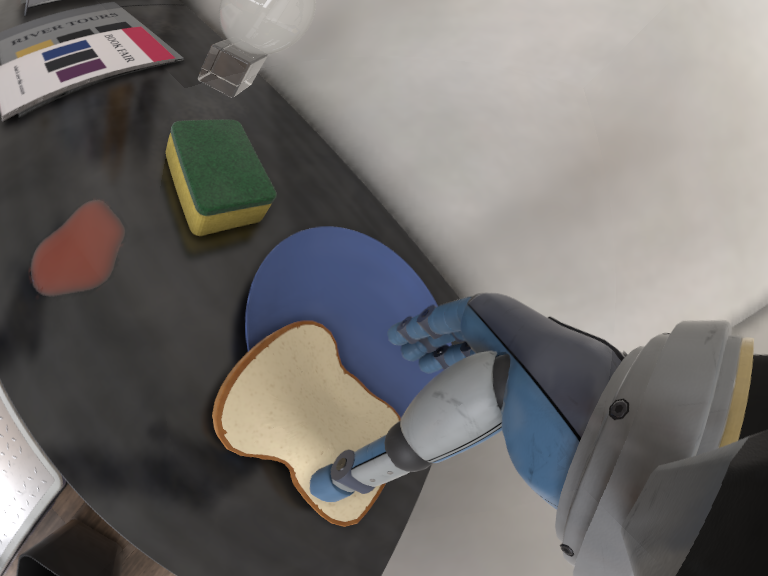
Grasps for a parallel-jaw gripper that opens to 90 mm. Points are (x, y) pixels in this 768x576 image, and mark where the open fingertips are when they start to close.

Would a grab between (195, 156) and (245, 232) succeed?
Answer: No

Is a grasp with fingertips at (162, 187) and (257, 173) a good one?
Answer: Yes

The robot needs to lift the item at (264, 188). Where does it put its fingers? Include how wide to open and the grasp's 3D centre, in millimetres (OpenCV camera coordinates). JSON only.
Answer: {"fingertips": [[171, 213], [273, 204]], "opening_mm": 87, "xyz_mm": [-120, -61, 195]}

